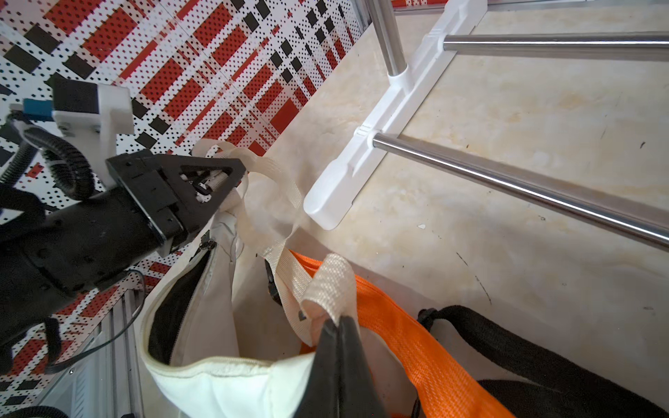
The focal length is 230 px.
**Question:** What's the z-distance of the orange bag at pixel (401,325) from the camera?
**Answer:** The depth is 0.189 m.

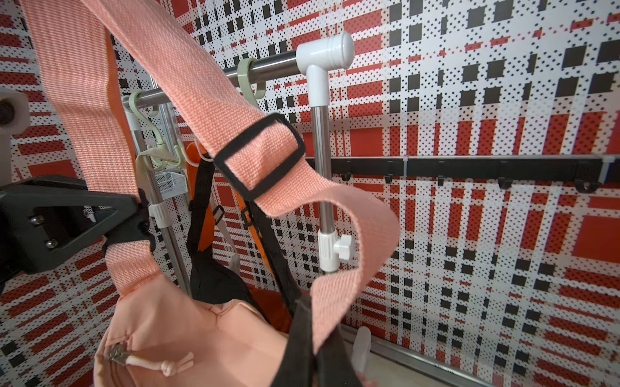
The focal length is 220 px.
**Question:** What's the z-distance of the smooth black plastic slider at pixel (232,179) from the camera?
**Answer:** The depth is 0.129 m.

